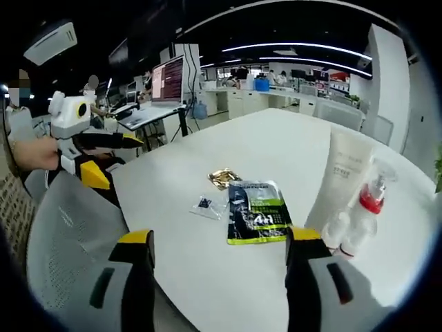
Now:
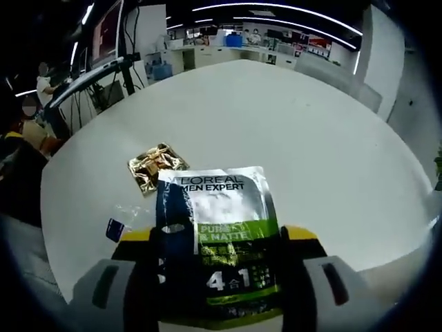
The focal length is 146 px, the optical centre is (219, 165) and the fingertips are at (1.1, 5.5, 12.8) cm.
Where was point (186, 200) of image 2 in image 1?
[243, 191]
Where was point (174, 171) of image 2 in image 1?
[236, 181]
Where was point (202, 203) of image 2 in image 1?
[250, 192]
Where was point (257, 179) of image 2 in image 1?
[274, 185]
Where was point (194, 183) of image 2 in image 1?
[246, 185]
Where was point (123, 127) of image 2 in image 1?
[195, 156]
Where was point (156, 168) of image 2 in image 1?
[225, 179]
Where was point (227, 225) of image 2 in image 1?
[261, 200]
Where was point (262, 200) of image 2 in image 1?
[276, 192]
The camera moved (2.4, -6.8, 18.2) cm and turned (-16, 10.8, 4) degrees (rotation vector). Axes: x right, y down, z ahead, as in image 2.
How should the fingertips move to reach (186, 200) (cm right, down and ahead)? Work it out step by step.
In image 1: (243, 191)
Lens distortion: small
With the camera's turn undone = (243, 191) rotated by (16, -10.8, -4) degrees = (215, 149)
Parallax in y = 149 − 200 = -51 px
Pixels from centre = 149 − 165 = -16 px
Depth = (focal length × move down − pixels from centre × move ahead) / parallax = (146 × (-6.8) − (-16) × 18.2) / (-51) = (-992.8 − (-291.2)) / (-51) = -701.6 / (-51) = 13.8 cm
Right of the camera ≈ -3.3 cm
Down from the camera ≈ 3.4 cm
From the fingertips = (right, down, depth) − fingertips = (-3.3, 3.4, 13.8) − (1.1, 5.5, 12.8) = (-4.4, -2.1, 1.0) cm
Between the fingers? no
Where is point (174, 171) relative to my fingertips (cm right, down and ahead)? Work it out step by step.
In image 1: (236, 181)
Lens distortion: small
With the camera's turn undone = (236, 181) rotated by (16, -10.8, -4) degrees = (208, 140)
Parallax in x = 208 − 174 = 34 px
Pixels from centre = 208 − 219 = -11 px
Depth = (focal length × move right − pixels from centre × move ahead) / parallax = (146 × 2.4 − (-11) × 18.2) / 34 = (350.4 − (-200.2)) / 34 = 550.6 / 34 = 16.2 cm
Right of the camera ≈ -5.2 cm
Down from the camera ≈ 0.7 cm
From the fingertips = (right, down, depth) − fingertips = (-5.2, 0.7, 16.2) − (1.1, 5.5, 12.8) = (-6.3, -4.8, 3.4) cm
Between the fingers? no
